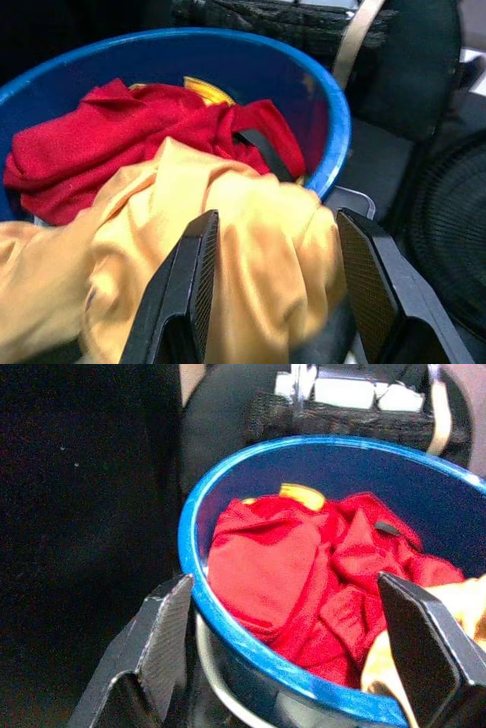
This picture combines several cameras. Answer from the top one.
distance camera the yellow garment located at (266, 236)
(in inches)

The yellow garment located at (266, 236) sits about 4.5 inches away.

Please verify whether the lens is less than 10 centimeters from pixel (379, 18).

No.

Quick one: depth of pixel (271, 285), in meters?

It's about 0.106 meters away.

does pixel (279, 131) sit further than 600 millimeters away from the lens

No.

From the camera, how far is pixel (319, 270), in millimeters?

Somewhere near 111 millimeters.

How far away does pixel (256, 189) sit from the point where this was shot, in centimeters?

Its depth is about 13.7 centimeters.

